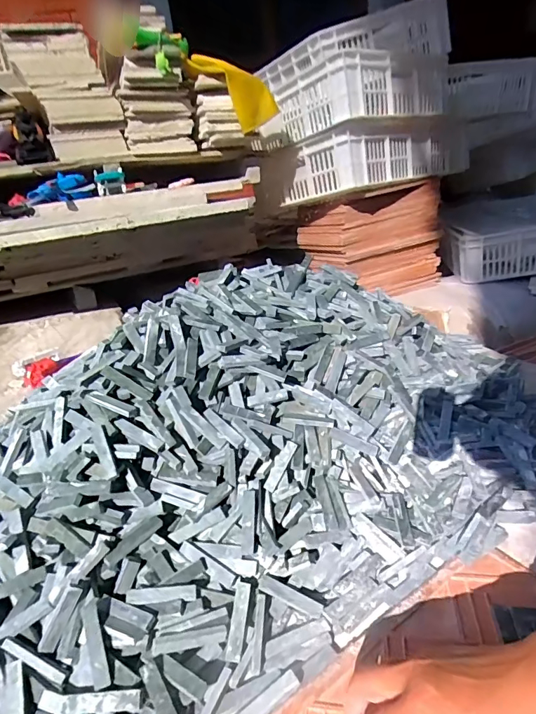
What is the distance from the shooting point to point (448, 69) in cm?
136.9

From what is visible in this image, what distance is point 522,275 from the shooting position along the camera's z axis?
1.408 meters

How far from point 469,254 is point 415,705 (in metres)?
1.327

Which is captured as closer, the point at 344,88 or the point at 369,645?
the point at 369,645

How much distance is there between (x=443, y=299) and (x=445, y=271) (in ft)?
1.133

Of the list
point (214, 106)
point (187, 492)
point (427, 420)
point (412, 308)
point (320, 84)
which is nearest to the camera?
point (187, 492)

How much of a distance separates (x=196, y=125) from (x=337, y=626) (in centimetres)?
95.8

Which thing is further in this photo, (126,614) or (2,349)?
(2,349)

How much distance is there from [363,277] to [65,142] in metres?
0.816

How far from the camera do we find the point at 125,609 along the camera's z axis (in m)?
0.394

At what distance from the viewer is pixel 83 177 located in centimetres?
87.4

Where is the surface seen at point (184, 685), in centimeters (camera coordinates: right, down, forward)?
(-6.6, 26.2, 35.5)

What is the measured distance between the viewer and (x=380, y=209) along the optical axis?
4.098 feet

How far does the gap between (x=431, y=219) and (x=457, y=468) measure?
41.93 inches

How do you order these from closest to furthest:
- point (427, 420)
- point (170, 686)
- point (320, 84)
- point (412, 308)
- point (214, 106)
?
point (170, 686) < point (427, 420) < point (214, 106) < point (320, 84) < point (412, 308)

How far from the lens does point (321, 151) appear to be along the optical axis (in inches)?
43.89

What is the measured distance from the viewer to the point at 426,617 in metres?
0.409

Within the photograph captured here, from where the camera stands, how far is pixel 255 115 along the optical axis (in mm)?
965

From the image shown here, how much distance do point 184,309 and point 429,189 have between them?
3.512 feet

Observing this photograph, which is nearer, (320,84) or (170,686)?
(170,686)

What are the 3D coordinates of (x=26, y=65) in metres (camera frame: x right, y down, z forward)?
(-0.429, -0.517, 0.790)

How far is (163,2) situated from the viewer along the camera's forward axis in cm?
219.6

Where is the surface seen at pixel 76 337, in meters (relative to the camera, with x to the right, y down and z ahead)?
(-0.444, -0.045, 1.031)
